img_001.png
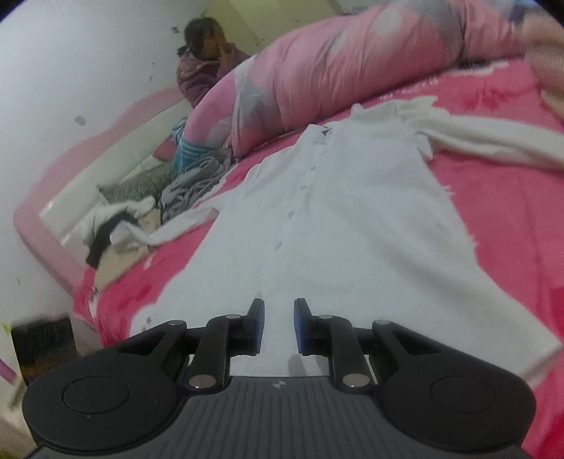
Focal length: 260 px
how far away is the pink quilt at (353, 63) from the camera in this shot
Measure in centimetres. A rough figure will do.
Around 53 cm.
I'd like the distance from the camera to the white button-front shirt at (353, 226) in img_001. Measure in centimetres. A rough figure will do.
Approximately 26 cm.
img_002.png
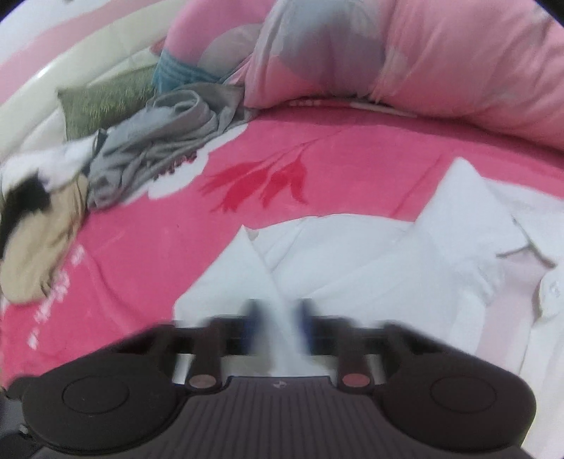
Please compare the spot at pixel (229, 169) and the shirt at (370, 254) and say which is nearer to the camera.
The shirt at (370, 254) is closer to the camera.
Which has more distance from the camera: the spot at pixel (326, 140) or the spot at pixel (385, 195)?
Farther: the spot at pixel (326, 140)
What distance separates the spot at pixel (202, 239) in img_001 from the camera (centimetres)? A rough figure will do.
Around 51 cm.
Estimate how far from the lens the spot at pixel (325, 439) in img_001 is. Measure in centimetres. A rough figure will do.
4 cm or so.
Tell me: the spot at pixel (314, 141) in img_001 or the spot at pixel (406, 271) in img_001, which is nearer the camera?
Looks like the spot at pixel (406, 271) in img_001.
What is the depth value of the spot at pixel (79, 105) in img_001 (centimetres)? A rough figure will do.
It's 102 cm away.
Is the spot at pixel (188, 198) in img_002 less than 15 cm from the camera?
No.
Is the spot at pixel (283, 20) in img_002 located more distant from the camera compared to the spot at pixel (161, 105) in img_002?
No.
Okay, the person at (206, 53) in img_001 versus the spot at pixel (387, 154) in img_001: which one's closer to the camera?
Pretty sure it's the spot at pixel (387, 154) in img_001.
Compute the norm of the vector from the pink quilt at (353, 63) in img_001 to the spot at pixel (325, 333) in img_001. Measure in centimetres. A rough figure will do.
Just about 67 cm.
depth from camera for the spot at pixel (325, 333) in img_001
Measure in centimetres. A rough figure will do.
That's 9 cm.
